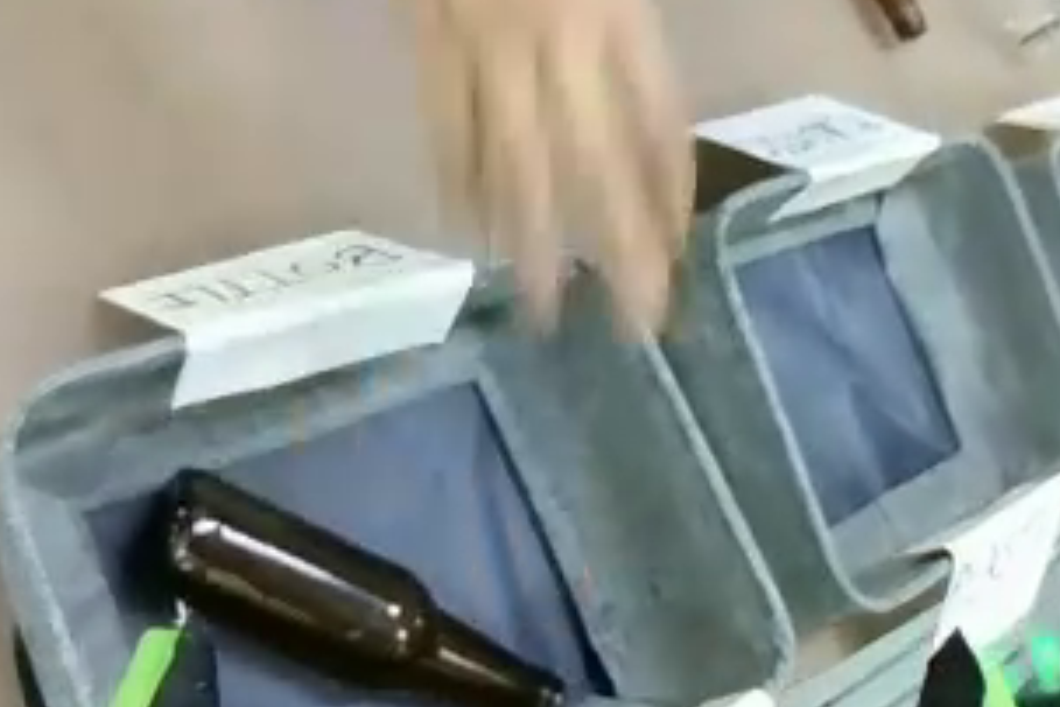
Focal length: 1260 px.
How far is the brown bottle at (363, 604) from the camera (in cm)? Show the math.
Actual size ≈ 5.2 cm
Endpoints: (329, 674), (385, 561)
Size in the image = √((385 − 329)² + (674 − 561)²) = 126 px
Distance from the camera = focal length × actual size / size in the image = 1260 × 5.2 / 126 = 52.0 cm
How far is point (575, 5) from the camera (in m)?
0.41
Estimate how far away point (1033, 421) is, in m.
0.78
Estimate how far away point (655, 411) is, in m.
0.57
